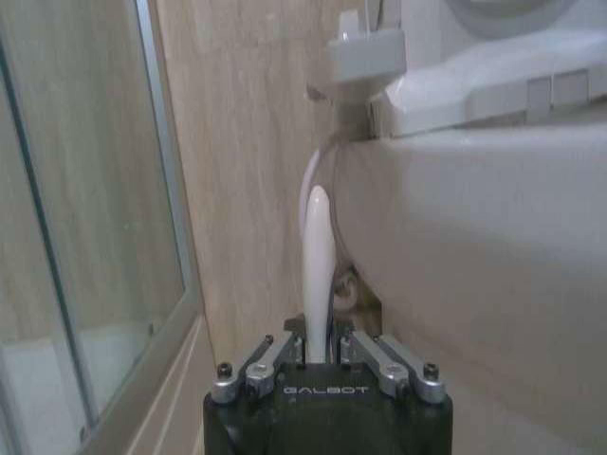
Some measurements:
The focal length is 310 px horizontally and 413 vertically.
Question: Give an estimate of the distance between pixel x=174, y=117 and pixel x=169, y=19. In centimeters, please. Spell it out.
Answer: Sixteen centimetres.

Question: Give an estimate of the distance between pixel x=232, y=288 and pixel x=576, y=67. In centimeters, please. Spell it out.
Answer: Sixty-eight centimetres.

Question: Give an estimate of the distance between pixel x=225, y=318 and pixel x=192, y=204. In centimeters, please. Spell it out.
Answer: Twenty-three centimetres.

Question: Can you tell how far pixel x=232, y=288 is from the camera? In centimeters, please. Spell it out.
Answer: Seventy-six centimetres.

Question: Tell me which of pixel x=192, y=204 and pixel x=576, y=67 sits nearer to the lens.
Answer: Pixel x=576, y=67.

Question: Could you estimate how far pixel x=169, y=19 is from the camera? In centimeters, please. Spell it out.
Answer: Sixty-eight centimetres.

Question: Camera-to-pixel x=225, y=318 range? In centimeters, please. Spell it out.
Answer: Seventy-seven centimetres.

